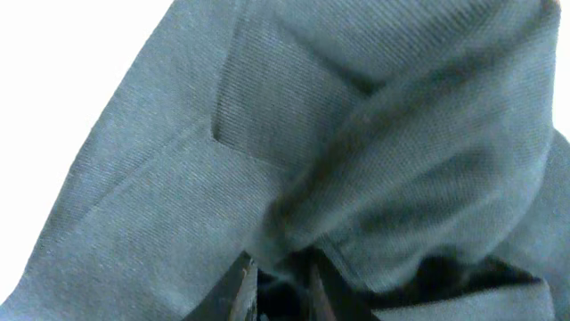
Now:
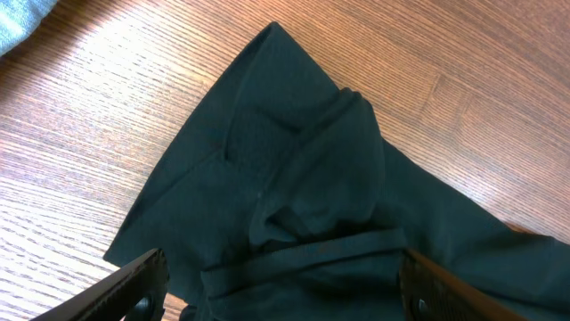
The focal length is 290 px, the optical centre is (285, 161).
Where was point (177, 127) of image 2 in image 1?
[118, 69]
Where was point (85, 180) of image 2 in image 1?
out of view
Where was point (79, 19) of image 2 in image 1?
out of view
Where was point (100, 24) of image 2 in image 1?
out of view
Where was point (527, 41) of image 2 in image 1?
out of view
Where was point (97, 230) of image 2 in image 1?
out of view
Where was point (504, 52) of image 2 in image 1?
out of view
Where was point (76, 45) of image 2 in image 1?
out of view
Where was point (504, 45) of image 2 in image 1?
out of view
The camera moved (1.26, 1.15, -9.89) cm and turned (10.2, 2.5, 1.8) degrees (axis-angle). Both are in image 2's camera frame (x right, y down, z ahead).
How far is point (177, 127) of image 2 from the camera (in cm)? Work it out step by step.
Match in image 1: (118, 69)
Lens distortion: small
With the camera's turn undone = (118, 69) rotated by (-10.2, -2.5, -1.8) degrees = (105, 127)
Disparity in x = 105 − 177 = -72 px
Pixels from centre = 105 − 285 = -180 px
Depth = (focal length × move right − pixels from centre × move ahead) ÷ disparity = (290 × 1.26 − (-180) × (-9.89)) ÷ (-72) = (365.4 − 1780.2) ÷ (-72) = -1414.8 ÷ (-72) = 19.6 cm
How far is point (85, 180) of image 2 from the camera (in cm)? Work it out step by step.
Match in image 1: out of view, so can't triangulate
Depth ≈ 18.6 cm
